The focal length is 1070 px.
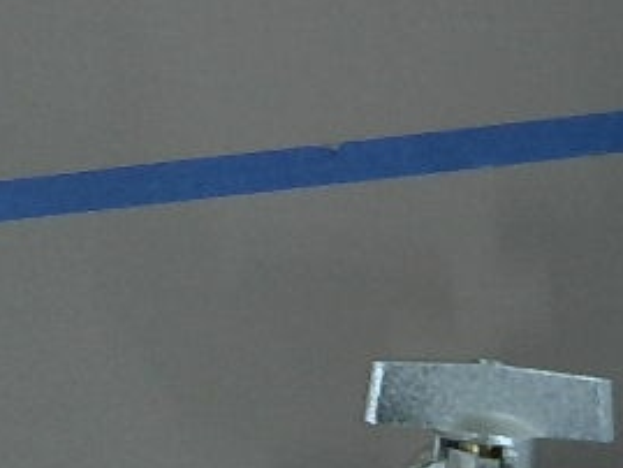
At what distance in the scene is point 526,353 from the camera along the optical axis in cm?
26.6

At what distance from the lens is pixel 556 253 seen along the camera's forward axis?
264 mm

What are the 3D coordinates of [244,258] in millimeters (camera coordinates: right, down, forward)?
(-17, 6, 270)

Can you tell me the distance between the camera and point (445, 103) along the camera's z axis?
0.865 ft

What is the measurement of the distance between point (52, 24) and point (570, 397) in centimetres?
15.5

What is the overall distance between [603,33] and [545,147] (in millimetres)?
31

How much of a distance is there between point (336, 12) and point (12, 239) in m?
0.100

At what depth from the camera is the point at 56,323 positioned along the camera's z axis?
0.274 metres

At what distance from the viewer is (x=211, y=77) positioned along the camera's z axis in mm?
268

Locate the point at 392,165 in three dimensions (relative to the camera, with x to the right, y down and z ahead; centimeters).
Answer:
(2.0, -1.7, 26.6)

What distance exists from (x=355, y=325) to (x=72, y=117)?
8.8 cm

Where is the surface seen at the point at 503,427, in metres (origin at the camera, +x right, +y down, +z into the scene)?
(0.038, 0.038, 0.213)

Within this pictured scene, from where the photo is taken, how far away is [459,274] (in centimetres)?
26.6

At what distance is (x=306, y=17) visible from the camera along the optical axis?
265 mm

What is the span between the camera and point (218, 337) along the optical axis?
0.271 metres

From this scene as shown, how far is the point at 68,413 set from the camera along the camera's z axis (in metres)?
0.275

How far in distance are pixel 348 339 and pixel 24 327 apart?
82mm

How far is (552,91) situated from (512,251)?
0.133 feet
